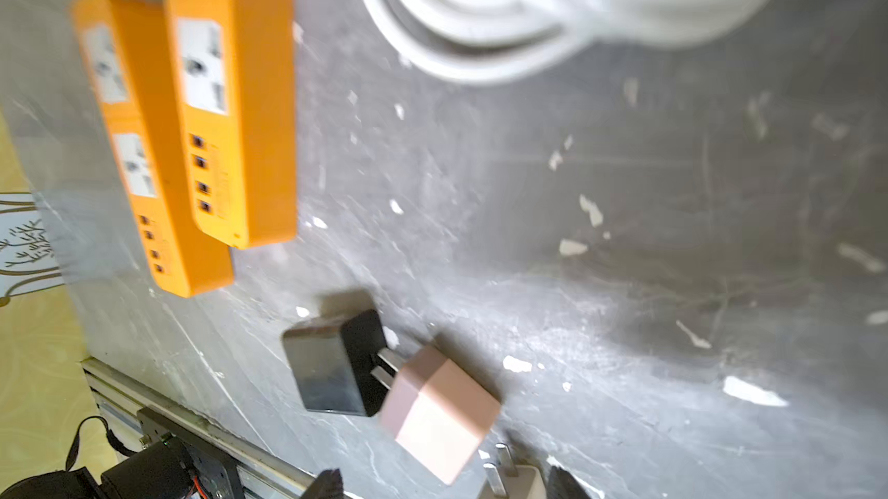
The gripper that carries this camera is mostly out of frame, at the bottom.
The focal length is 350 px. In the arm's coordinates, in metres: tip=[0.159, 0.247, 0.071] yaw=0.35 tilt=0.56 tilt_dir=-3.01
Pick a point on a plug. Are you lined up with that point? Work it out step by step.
Plug: at (439, 412)
Where the gripper would land: (523, 365)
Gap right in the picture ≈ -0.025 m
Gap up in the picture ≈ -0.014 m
Picture right, in the arm's axes = (cos(yaw), sin(yaw)) = (cos(0.35), sin(0.35)) = (0.939, 0.343)
Picture up, in the arm's axes = (-sin(yaw), cos(yaw)) = (-0.343, 0.939)
Move = gap right × picture right + gap up × picture up = -0.025 × (0.939, 0.343) + (-0.014) × (-0.343, 0.939) = (-0.019, -0.022) m
Target = tip + move = (0.159, 0.247) + (-0.019, -0.022) = (0.140, 0.225) m
Distance to move = √((-0.019)² + (-0.022)²) = 0.029 m
Lined up (within 0.02 m)? 0.029 ≥ 0.02, so no
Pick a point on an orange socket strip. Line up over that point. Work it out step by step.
Orange socket strip: at (228, 15)
Where the gripper would land: (523, 365)
Gap right in the picture ≈ -0.115 m
Gap up in the picture ≈ 0.126 m
Picture right, in the arm's axes = (cos(yaw), sin(yaw)) = (cos(0.35), sin(0.35)) = (0.939, 0.343)
Picture up, in the arm's axes = (-sin(yaw), cos(yaw)) = (-0.343, 0.939)
Move = gap right × picture right + gap up × picture up = -0.115 × (0.939, 0.343) + 0.126 × (-0.343, 0.939) = (-0.151, 0.079) m
Target = tip + move = (0.159, 0.247) + (-0.151, 0.079) = (0.008, 0.326) m
Distance to move = √((-0.151)² + 0.079²) = 0.170 m
Already lined up (within 0.02 m)? 0.170 ≥ 0.02, so no
